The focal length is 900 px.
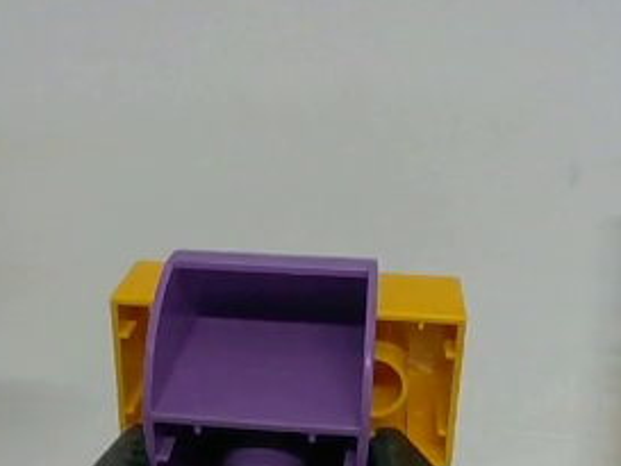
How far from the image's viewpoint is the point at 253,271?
13.3 cm

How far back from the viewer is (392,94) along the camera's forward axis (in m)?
0.55

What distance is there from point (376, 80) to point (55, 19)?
23.7cm

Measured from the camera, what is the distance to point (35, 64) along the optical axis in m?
0.62

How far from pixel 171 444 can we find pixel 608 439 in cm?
36.3

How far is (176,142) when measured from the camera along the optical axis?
0.57 metres

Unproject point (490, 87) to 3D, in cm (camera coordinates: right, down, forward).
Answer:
(10.6, -8.5, 54.1)

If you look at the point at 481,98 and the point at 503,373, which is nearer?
the point at 503,373

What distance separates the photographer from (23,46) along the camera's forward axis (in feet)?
2.05

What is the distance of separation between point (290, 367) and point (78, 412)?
1.311 feet

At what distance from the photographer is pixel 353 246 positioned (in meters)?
0.51

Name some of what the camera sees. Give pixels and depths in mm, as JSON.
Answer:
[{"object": "purple lego", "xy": [260, 353], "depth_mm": 133}, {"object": "yellow-orange lego", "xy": [417, 362], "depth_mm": 151}]

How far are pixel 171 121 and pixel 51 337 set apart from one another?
0.513 ft

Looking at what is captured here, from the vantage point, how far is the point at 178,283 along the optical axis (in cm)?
13.4

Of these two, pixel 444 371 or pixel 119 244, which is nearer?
pixel 444 371

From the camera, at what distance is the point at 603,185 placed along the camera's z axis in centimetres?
50.1

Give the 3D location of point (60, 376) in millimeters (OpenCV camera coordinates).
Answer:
(-146, 84, 512)

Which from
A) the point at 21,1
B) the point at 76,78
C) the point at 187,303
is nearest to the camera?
the point at 187,303
